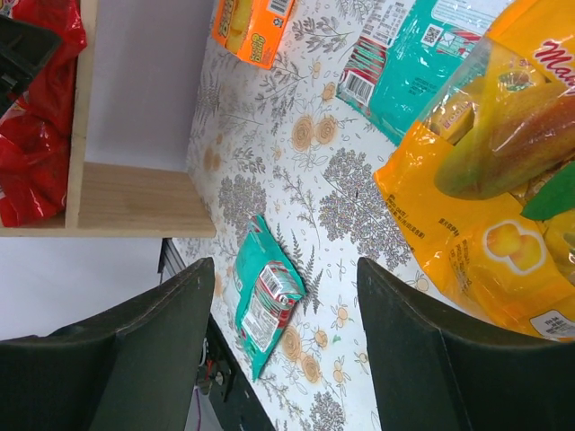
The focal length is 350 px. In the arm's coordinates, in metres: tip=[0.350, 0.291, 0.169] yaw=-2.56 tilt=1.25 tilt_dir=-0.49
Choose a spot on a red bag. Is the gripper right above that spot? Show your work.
Red bag: pixel (37, 125)
Spot straight below the gripper: (434, 263)
Error right in the image ≈ -0.293 m
Error up in the image ≈ 0.134 m
Image right, in the arm's axes = (cos(yaw), sin(yaw)) = (cos(-2.56), sin(-2.56)) = (-0.836, -0.549)
Image up, in the arm's axes = (-sin(yaw), cos(yaw)) = (0.549, -0.836)
Move = error right * image right + error up * image up = -0.293 * (-0.836, -0.549) + 0.134 * (0.549, -0.836) = (0.319, 0.049) m
New position = tip + move = (0.350, 0.291) + (0.319, 0.049) = (0.669, 0.340) m
Distance to move = sqrt(0.319^2 + 0.049^2) = 0.323 m
Lined up (within 0.02 m)? 0.323 >= 0.02, so no
